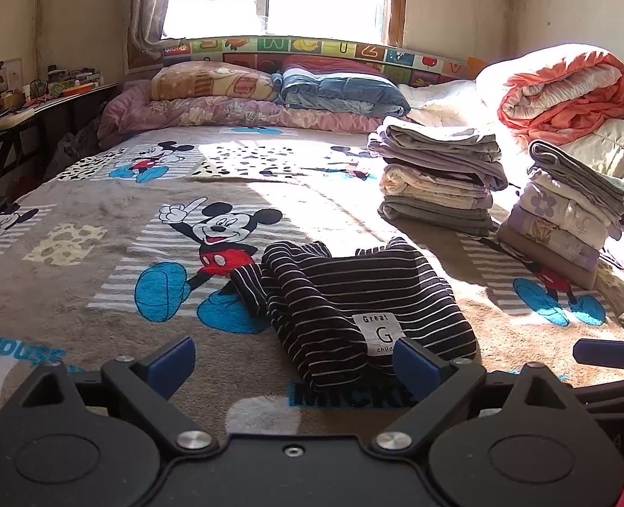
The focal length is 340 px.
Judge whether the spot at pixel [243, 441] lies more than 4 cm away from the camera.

Yes.

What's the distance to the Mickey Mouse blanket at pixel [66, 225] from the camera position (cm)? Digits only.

56.1

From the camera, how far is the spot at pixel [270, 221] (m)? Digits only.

0.616

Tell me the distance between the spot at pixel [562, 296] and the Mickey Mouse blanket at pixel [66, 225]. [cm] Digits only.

97.7

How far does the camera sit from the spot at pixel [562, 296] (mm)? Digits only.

493

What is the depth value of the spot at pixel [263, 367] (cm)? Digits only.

34.6

